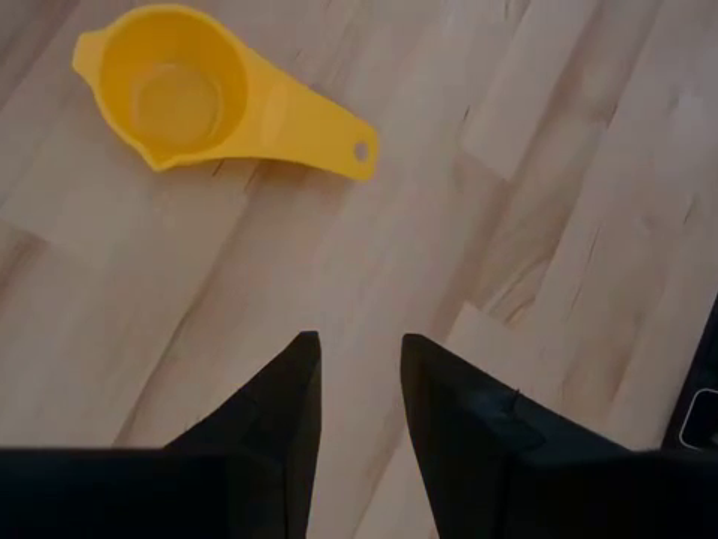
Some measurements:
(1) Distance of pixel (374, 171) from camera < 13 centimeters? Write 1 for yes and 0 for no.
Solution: 0
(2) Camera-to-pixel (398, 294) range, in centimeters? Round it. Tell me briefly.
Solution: Roughly 28 centimeters from the viewpoint.
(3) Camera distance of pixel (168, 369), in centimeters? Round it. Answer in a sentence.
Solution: It's roughly 23 centimeters from the lens.
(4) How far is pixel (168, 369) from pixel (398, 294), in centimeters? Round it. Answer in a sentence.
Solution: My estimate is 13 centimeters.
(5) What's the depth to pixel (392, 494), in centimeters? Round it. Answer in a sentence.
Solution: The camera is 27 centimeters from pixel (392, 494).
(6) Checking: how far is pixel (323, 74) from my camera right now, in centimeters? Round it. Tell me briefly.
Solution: About 26 centimeters from the camera.
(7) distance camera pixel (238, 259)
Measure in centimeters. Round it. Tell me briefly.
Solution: Close to 24 centimeters.
